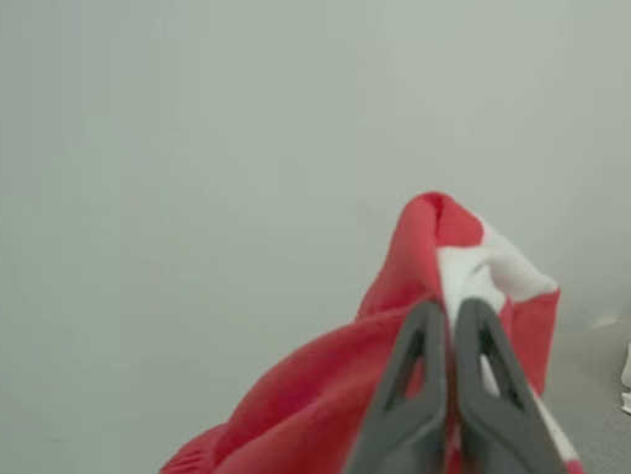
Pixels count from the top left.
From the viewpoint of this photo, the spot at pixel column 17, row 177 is 0.58 meters away.
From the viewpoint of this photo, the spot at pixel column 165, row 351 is 0.70 meters away.
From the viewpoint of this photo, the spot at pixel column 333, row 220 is 0.74 meters away.
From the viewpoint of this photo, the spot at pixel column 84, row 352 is 0.66 meters away.
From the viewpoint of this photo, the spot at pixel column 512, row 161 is 0.83 meters away.
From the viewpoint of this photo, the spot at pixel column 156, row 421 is 0.73 meters away.
